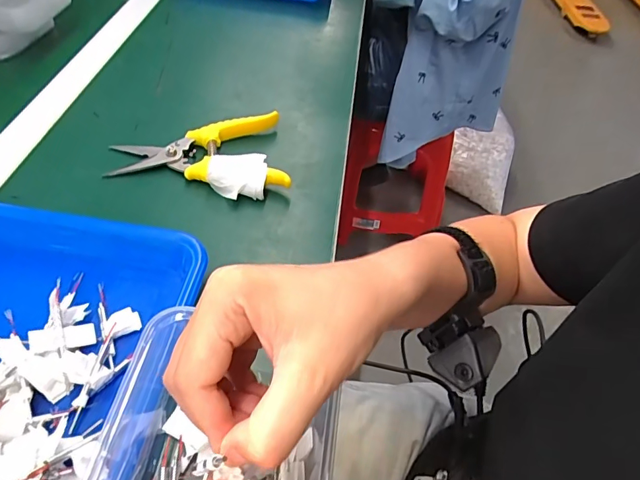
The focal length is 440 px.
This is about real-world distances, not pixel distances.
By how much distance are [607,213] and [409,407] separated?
0.865ft

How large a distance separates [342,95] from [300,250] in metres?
0.252

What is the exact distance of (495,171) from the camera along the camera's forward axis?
1390mm

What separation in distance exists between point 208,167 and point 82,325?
0.173 meters

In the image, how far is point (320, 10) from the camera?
0.664m

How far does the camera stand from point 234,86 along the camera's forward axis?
0.512 meters

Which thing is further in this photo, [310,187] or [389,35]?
[389,35]

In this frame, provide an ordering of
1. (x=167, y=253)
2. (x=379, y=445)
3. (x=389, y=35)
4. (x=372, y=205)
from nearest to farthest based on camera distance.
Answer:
1. (x=167, y=253)
2. (x=379, y=445)
3. (x=389, y=35)
4. (x=372, y=205)

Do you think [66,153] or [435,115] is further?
[435,115]

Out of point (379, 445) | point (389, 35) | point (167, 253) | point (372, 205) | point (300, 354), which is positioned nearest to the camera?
point (300, 354)

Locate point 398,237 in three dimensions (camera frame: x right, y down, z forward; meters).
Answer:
(0.219, -0.006, 1.222)

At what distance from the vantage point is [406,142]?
3.214 feet

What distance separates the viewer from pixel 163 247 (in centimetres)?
33.6

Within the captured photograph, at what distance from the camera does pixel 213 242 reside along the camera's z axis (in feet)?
1.226

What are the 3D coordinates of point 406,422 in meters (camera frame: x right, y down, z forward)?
(0.084, 0.177, 0.427)

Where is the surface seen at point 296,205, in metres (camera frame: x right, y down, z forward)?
(-0.022, -0.032, 0.409)

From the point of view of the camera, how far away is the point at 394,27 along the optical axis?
0.893 meters

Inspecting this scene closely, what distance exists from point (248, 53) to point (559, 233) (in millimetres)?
415

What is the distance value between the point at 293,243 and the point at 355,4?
0.506 metres

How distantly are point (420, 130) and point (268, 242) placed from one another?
702mm

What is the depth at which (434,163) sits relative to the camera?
1106 millimetres

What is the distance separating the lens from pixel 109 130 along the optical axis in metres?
0.449

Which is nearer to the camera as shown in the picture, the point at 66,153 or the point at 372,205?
the point at 66,153
